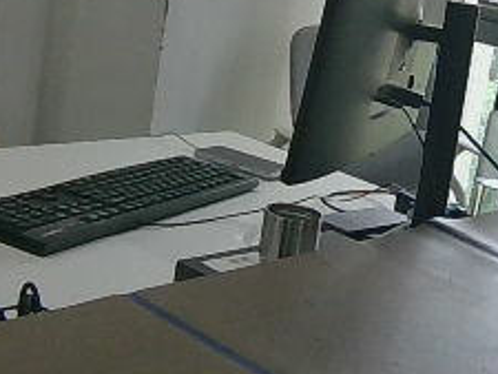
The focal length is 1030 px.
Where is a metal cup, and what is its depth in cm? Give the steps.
Location: (288, 224)
Edges: (261, 229), (316, 237)
Size in pixels = √((316 - 261)² + (237 - 229)²) = 56 px
True size ≈ 5.4 cm
Distance = focal length · true size / size in pixels = 1030 · 5.4 / 56 = 99.3 cm
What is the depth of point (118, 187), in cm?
134.4
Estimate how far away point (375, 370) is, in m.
0.738
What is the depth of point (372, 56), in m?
1.166
